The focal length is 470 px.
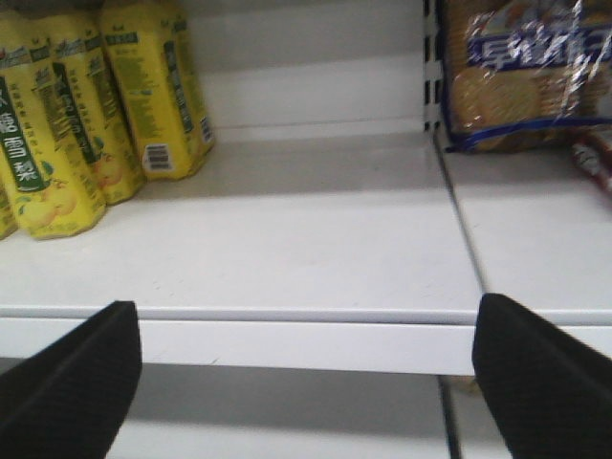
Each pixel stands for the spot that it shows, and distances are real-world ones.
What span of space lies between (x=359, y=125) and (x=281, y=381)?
351mm

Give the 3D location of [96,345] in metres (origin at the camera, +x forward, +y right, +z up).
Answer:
(0.096, -0.042, -0.027)

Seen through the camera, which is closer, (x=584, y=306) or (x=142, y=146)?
(x=584, y=306)

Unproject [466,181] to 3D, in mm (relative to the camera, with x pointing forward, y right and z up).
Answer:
(412, 140, 29)

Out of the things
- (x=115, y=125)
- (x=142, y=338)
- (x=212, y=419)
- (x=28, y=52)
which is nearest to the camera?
(x=142, y=338)

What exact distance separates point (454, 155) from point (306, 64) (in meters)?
0.20

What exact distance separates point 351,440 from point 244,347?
1.059 ft

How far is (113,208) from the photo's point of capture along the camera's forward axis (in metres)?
0.45

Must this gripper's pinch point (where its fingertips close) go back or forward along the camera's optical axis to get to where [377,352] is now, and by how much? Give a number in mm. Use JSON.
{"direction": "forward", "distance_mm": 149}

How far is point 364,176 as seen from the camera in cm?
45.4

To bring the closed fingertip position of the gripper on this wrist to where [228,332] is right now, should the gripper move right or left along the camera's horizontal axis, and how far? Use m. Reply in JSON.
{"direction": "left", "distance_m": 0.047}

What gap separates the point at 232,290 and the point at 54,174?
0.19 m

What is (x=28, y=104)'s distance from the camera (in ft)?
1.17

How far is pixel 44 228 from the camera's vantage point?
39.5cm

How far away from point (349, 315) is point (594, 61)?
328 mm

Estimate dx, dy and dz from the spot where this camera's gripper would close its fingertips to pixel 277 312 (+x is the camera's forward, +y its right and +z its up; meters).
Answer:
(0.162, -0.017, -0.029)

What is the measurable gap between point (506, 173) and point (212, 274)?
269 millimetres

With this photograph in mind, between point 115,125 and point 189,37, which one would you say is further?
point 189,37

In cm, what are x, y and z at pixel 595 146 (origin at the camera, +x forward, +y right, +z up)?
(35.9, 22.0, 5.2)

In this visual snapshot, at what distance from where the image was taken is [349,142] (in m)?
0.55

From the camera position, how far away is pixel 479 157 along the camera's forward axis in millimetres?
459

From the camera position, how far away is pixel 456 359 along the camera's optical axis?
26.2cm

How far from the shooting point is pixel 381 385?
603mm

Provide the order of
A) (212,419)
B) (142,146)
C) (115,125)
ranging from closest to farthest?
(115,125), (142,146), (212,419)

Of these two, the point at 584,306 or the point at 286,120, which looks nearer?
the point at 584,306

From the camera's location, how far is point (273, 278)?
31.4 cm

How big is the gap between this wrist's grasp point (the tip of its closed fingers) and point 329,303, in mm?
165
